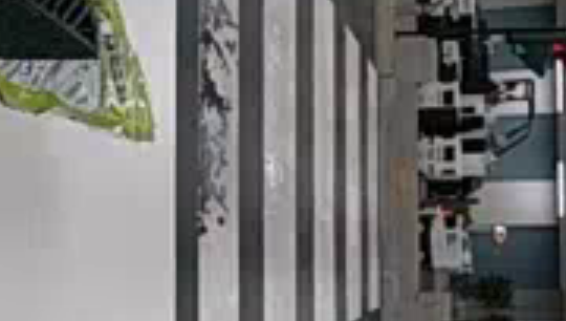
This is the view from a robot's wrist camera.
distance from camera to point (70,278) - 1.6 feet
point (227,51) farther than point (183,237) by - 1.5 feet
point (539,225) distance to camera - 44.2 feet
